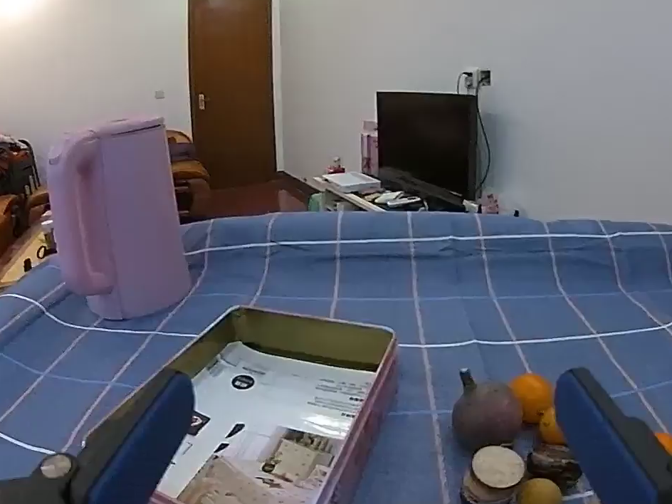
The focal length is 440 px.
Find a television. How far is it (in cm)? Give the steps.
Pixel: (426, 132)
Opposite edges: (426, 197), (428, 93)
Span in the image = sqrt((428 - 426)**2 + (197 - 93)**2) = 104 px
True span ~ 48.6 cm
Depth = focal length * true span / span in the image = 440 * 48.6 / 104 = 205.6 cm
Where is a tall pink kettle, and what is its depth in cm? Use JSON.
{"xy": [121, 257], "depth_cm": 41.2}
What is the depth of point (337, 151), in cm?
326.3
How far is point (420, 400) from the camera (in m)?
0.32
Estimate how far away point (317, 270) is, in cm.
52.3
